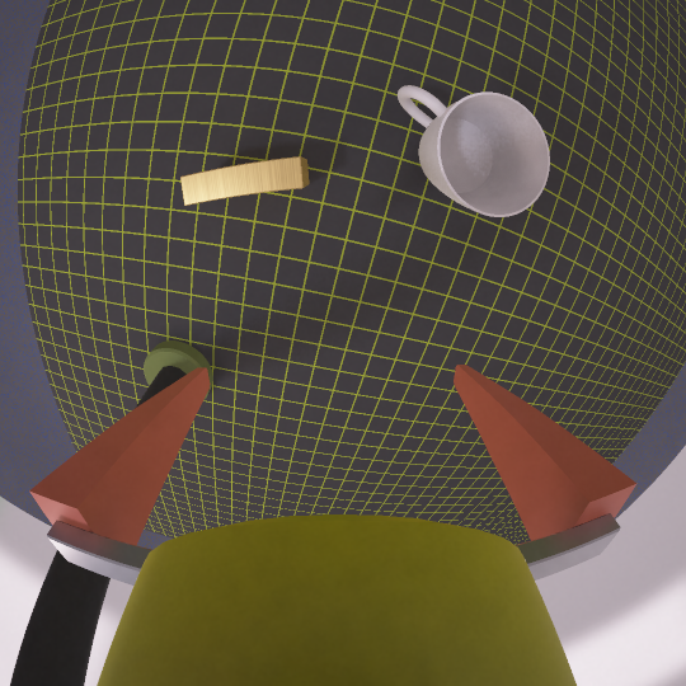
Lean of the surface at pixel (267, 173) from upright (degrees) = 90
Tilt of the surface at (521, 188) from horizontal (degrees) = 86
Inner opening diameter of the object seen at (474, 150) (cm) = 9
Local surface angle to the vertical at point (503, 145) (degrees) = 9
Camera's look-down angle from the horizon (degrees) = 59
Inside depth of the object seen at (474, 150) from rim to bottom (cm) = 8
